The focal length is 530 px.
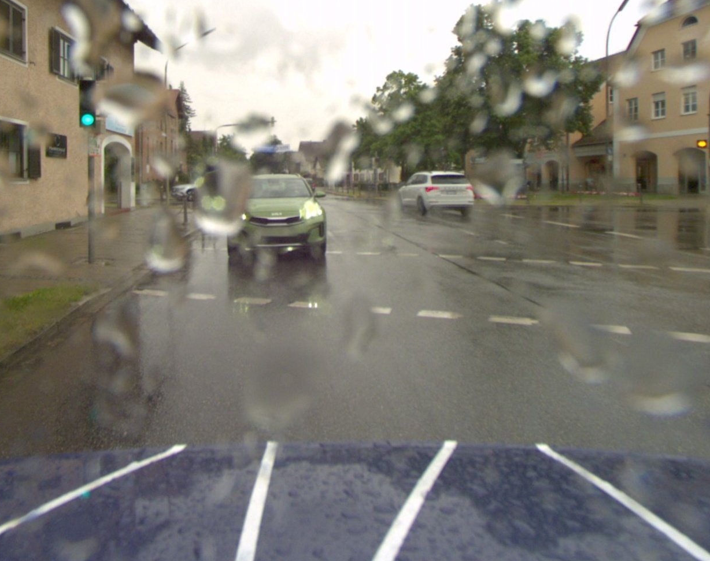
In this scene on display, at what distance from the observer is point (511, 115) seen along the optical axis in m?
33.1

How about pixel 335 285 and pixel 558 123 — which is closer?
pixel 335 285

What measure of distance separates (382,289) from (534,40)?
109 ft

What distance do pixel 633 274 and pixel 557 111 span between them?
28.3 metres

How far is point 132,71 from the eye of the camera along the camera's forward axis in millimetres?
17865

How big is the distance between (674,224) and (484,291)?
111 feet

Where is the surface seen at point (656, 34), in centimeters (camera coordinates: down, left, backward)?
(-1593, -1909, -3491)

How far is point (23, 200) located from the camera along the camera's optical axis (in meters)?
10.8

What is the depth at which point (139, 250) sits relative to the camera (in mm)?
10741

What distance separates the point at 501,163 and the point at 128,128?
82.1ft

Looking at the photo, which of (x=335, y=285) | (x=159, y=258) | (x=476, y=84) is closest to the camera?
(x=335, y=285)

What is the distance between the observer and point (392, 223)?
17.0 meters

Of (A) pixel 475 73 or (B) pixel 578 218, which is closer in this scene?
(A) pixel 475 73

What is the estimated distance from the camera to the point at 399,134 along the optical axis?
51.8 m

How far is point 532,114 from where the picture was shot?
33892 mm

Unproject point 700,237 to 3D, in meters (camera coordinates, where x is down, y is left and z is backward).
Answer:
(-3.07, -21.15, -36.89)

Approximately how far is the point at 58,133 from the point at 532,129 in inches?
1144

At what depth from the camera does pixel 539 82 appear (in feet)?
114

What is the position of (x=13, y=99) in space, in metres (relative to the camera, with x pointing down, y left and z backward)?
(-3.82, 7.43, -9.93)

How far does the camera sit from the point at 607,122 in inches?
1748

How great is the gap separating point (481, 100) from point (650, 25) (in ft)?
41.5

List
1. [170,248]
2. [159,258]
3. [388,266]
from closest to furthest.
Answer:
[388,266] → [159,258] → [170,248]

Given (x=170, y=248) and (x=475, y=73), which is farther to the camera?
(x=475, y=73)
